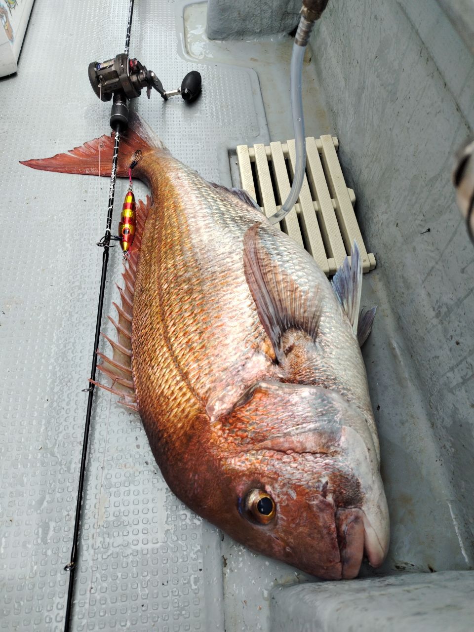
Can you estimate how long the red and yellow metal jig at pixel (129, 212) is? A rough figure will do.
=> 13 centimetres.
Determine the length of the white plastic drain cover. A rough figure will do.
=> 23 centimetres.
